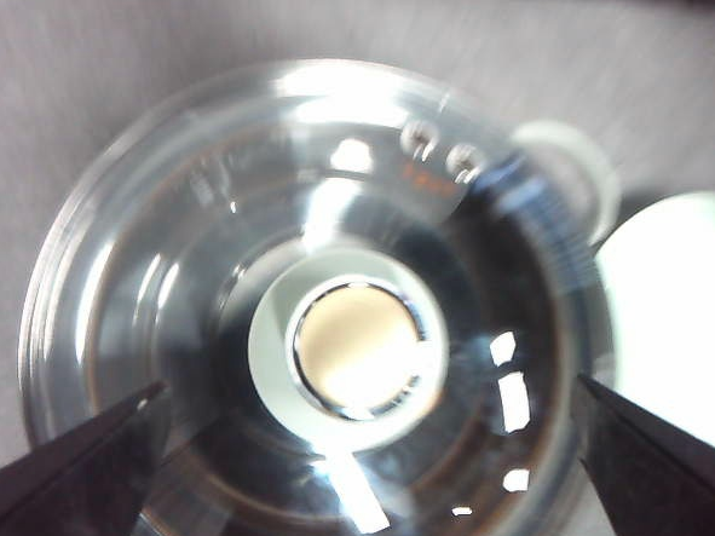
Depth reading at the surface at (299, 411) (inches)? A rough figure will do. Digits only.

8

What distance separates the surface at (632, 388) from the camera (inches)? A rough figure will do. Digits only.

15

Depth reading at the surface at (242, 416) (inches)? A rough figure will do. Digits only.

12

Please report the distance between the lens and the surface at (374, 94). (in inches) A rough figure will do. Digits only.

9

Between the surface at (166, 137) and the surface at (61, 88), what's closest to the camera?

surface at (166, 137)

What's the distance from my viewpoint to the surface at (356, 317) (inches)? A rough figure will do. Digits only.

7

